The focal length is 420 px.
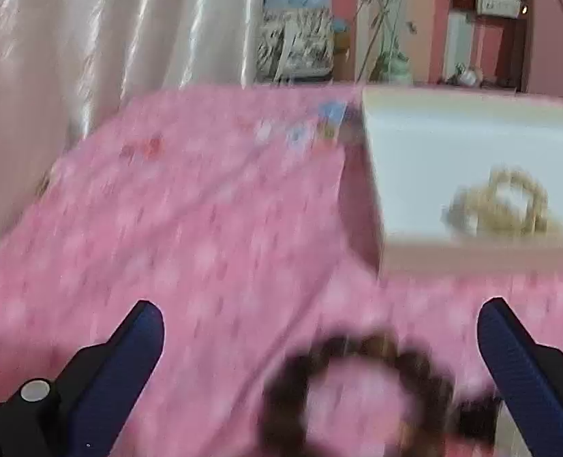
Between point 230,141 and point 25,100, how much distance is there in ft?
0.629

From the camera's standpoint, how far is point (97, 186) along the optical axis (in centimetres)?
33.3

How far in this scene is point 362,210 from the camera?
0.304 m

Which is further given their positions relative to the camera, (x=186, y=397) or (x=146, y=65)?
(x=146, y=65)

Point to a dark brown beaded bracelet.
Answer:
(360,422)

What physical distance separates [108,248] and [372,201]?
0.185 metres

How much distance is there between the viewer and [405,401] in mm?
187

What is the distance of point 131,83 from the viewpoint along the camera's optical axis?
0.549 meters

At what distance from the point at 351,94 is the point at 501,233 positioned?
0.269 meters

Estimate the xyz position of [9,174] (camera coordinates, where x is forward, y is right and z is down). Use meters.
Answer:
(0.311, -0.238, -0.041)

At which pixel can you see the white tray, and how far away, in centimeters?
(413, 139), 39.2 centimeters

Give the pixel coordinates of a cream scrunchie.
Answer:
[506, 203]

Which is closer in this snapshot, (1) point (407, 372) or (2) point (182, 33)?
(1) point (407, 372)

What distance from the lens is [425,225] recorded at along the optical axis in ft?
0.957

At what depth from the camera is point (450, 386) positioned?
0.189 metres

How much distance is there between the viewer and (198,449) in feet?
0.558

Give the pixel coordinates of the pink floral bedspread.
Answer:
(197,247)

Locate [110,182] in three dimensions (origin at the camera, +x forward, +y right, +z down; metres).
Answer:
(0.336, -0.145, -0.037)

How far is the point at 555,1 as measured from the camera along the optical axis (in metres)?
0.916

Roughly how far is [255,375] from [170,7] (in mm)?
543

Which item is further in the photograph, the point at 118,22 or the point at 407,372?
the point at 118,22
